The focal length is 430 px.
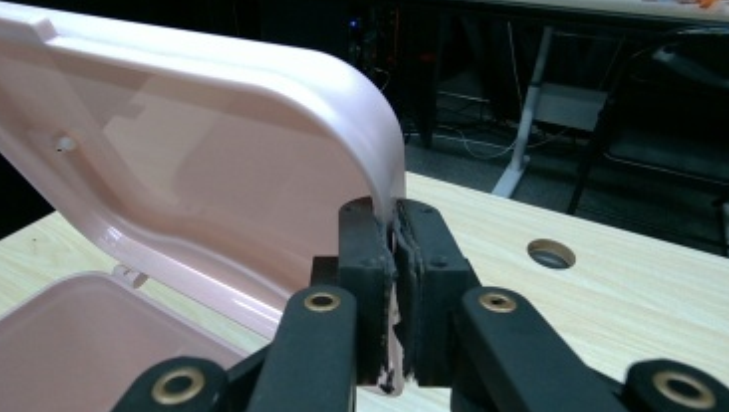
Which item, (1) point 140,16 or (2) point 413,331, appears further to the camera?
(1) point 140,16

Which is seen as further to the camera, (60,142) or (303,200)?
(60,142)

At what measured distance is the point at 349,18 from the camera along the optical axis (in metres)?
1.669

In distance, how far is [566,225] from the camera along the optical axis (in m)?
0.519

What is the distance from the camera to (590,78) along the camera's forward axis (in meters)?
1.617

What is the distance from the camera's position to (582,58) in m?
1.606

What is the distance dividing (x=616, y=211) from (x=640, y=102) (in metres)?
0.624

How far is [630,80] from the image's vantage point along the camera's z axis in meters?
1.034

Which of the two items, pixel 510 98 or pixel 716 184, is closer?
pixel 716 184

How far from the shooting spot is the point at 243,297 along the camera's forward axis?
211mm

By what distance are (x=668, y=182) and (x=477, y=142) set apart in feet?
3.286

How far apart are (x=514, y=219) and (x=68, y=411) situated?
1.528 ft

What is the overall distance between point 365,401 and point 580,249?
300mm

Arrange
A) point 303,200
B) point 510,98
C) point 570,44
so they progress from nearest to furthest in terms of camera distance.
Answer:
point 303,200 < point 570,44 < point 510,98

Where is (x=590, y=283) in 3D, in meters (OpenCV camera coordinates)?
(0.226, 0.078, 0.439)

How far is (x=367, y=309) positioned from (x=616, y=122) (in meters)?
1.300

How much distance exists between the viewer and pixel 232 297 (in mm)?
212

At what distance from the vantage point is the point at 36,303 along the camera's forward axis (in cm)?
24.1

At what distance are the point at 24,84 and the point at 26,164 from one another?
4.8 centimetres

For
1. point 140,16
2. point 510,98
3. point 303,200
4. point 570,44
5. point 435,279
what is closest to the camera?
point 435,279

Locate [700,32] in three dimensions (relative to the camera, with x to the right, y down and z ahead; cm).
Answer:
(64.5, -33.4, 85.5)

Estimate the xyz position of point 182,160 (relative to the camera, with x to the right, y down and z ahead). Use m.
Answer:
(-0.079, -0.020, 0.183)

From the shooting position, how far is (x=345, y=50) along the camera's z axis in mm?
1731
